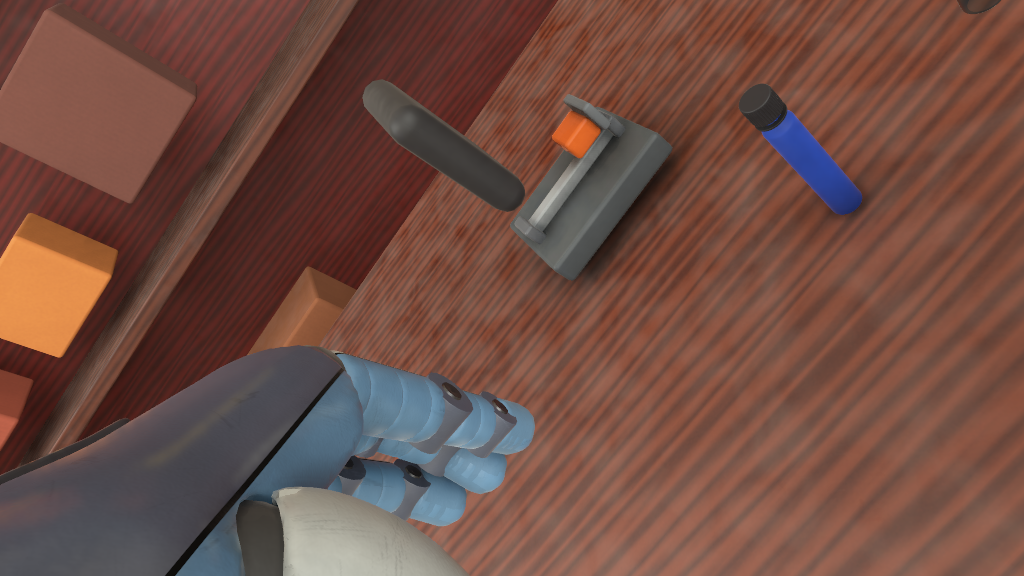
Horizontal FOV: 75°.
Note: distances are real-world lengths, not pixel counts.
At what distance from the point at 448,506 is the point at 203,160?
165.9 cm

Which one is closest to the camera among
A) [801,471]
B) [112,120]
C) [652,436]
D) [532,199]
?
[801,471]

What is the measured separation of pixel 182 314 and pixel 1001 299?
71.01 inches

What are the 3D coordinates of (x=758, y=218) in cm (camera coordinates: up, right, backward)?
(5.6, 19.9, -54.0)

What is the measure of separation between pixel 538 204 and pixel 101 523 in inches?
25.89

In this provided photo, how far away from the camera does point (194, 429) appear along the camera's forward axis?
80 mm

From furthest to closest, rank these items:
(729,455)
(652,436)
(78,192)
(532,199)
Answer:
(78,192), (532,199), (652,436), (729,455)

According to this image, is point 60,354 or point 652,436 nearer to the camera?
point 652,436

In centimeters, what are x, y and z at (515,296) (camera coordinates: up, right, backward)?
(-0.9, 0.4, -74.4)

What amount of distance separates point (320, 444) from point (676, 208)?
55.8 centimetres

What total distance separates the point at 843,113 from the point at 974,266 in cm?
17.4

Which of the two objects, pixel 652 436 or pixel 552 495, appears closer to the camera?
pixel 652 436

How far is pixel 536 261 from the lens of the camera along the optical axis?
744 millimetres

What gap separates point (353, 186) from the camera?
179.1cm

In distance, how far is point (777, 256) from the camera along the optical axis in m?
0.51

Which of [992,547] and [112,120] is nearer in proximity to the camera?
[992,547]

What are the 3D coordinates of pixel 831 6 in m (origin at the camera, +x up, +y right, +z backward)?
(0.245, 0.279, -0.582)

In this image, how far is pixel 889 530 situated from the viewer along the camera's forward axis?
1.232 feet

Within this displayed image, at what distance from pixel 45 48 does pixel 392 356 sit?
84.2 centimetres

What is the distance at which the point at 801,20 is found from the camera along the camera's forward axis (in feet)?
1.98

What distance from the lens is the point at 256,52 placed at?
156.4 cm

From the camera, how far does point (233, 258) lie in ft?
5.76

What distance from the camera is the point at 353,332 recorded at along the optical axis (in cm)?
102.0
